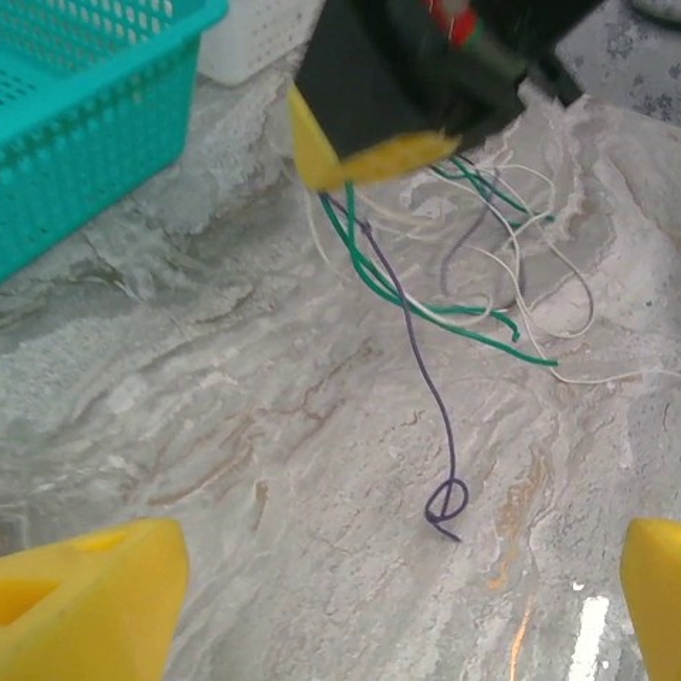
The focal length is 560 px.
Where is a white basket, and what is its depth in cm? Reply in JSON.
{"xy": [257, 31], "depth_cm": 41.2}
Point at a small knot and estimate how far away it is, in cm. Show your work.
Pixel: (434, 518)
Edge pixels: (427, 503), (461, 510)
Span in the image = sqrt((461 - 427)^2 + (510 - 503)^2) = 35 px
Physical span ≈ 1.7 cm
Depth = focal length * physical span / span in the image = 560 * 1.7 / 35 = 27.2 cm
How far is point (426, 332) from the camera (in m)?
0.330
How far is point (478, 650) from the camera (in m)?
0.235
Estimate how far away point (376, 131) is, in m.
0.183
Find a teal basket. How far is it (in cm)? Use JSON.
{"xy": [63, 95], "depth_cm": 25.0}
